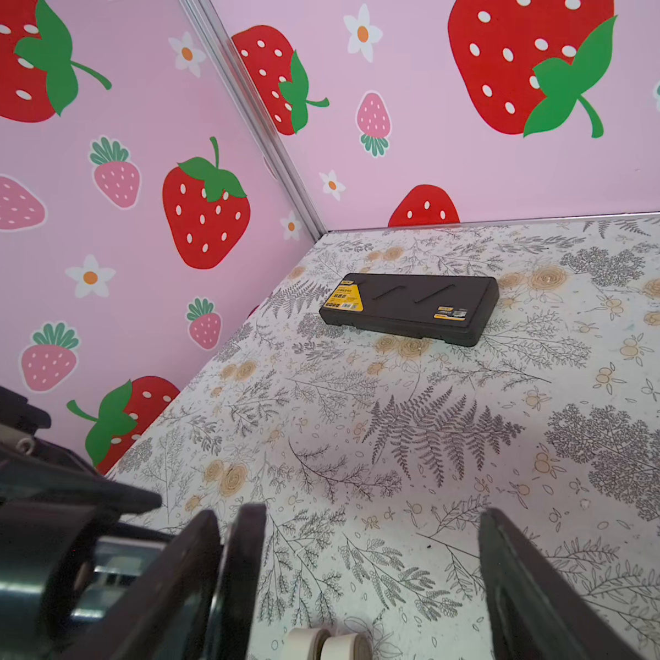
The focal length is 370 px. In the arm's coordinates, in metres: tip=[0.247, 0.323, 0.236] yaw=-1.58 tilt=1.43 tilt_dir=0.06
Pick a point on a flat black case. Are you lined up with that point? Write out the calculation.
Flat black case: at (410, 308)
Spot straight below the gripper: below the image
Offset right in the image ≈ 0.000 m
Offset up in the image ≈ 0.346 m
Image right, in the arm's axes = (cos(yaw), sin(yaw)) = (cos(-1.58), sin(-1.58)) = (-0.009, -1.000)
Image up, in the arm's axes = (-sin(yaw), cos(yaw)) = (1.000, -0.009)
Move = offset right * image right + offset up * image up = 0.000 * (-0.009, -1.000) + 0.346 * (1.000, -0.009) = (0.346, -0.003) m
Target = tip + move = (0.247, 0.323) + (0.346, -0.003) = (0.593, 0.320) m
Length of the move = sqrt(0.346^2 + (-0.003)^2) = 0.346 m
Lined up (within 0.02 m)? 0.346 >= 0.02, so no
